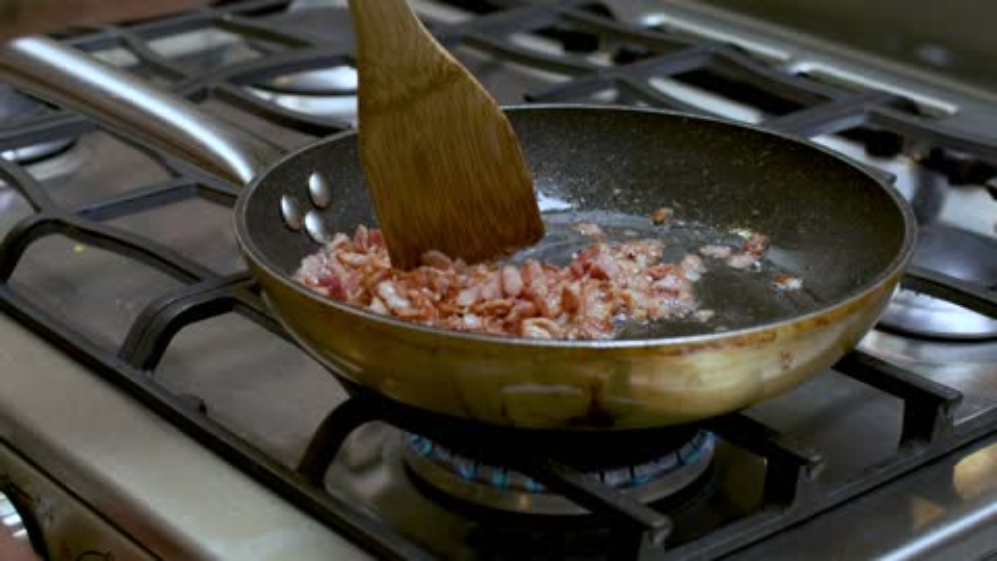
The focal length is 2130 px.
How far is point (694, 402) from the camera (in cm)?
69.7
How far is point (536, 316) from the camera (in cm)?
78.4
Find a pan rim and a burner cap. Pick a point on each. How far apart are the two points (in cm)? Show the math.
Pan rim: pixel (659, 341), depth: about 67.8 cm
Burner cap: pixel (536, 493), depth: about 73.7 cm
Difference in the image plane: about 6.6 cm
Depth difference = 73.7 - 67.8 = 5.9 cm
Straight-line distance = sqrt(difference in the image plane^2 + depth difference^2) = sqrt(6.6^2 + 5.9^2) = 8.9 cm
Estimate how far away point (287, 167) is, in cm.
85.0
